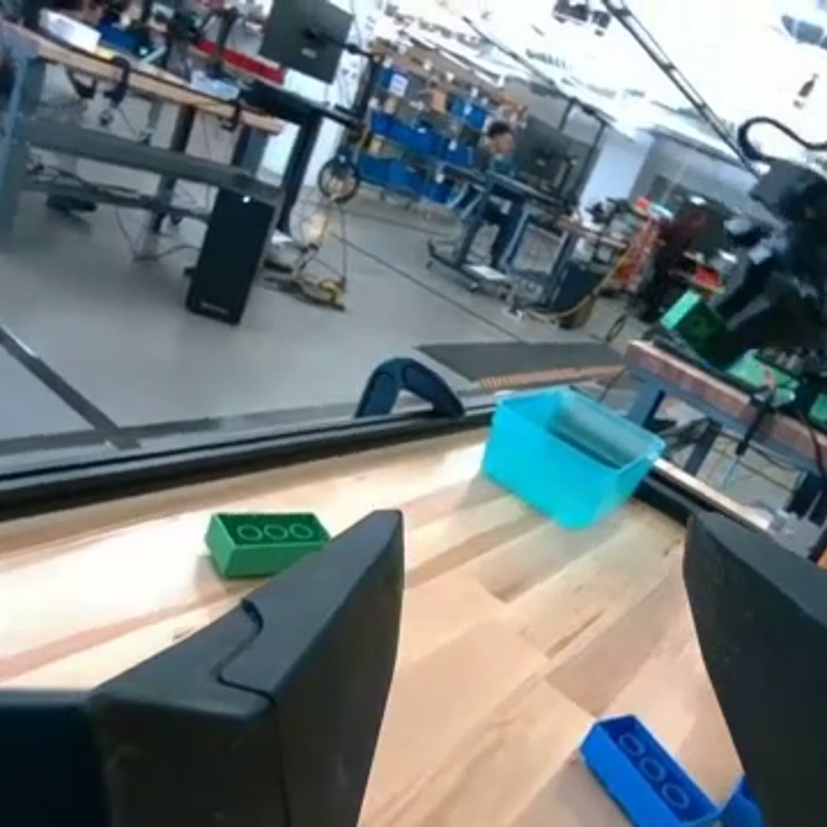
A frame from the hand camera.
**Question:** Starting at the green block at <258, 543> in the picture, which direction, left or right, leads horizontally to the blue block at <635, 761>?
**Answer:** right

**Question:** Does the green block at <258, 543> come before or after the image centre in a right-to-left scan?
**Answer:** after

